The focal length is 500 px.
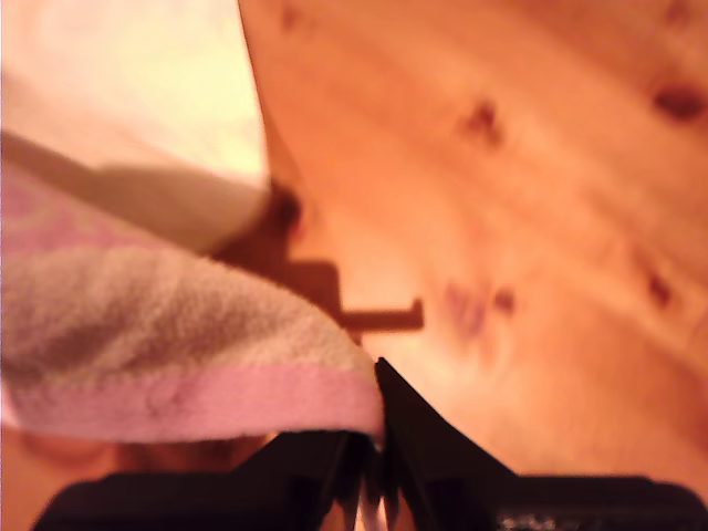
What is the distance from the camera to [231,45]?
13.12 inches

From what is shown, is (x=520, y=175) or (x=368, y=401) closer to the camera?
(x=368, y=401)

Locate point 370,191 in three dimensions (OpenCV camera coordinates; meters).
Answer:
(0.006, -0.049, 0.331)

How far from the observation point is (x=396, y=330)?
321mm

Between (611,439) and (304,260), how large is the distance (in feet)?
0.74

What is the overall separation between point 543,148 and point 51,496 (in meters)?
0.38

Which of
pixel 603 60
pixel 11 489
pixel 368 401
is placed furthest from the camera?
pixel 603 60

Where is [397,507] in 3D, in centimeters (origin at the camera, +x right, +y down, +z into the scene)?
(0.7, 4.6, 9.5)

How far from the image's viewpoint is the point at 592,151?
0.35 meters

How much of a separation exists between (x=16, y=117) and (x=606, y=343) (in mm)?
401

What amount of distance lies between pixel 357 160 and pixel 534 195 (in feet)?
0.40

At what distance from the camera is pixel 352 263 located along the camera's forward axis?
32.4 centimetres

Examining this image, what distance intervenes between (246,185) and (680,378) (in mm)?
310

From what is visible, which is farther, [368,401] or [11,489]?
[11,489]

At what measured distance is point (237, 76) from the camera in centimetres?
33.1

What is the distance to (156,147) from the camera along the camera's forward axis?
0.32 meters

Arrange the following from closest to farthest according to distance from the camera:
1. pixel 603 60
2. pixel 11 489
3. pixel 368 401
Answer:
pixel 368 401
pixel 11 489
pixel 603 60

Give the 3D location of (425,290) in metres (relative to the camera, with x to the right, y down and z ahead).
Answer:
(0.042, 0.016, 0.326)

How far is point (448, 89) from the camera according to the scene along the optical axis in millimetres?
345

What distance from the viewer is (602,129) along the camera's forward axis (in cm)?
34.9

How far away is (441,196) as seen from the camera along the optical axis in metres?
0.34

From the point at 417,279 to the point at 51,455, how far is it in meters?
0.24
